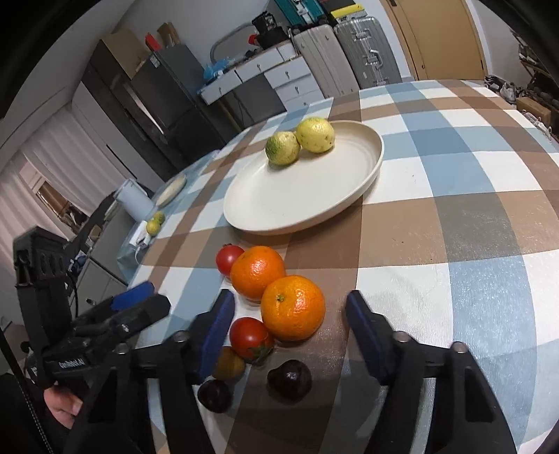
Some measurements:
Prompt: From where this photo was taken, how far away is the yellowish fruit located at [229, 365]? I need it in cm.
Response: About 12.5 cm.

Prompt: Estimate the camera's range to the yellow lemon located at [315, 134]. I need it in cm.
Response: About 23.7 cm.

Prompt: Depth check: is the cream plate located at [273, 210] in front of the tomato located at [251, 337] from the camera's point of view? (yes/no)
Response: No.

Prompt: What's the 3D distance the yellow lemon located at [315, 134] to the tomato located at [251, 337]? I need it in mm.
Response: About 228 mm.

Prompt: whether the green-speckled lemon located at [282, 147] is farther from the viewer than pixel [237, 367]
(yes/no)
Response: Yes.

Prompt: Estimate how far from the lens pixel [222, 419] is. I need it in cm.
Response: About 11.3 cm.

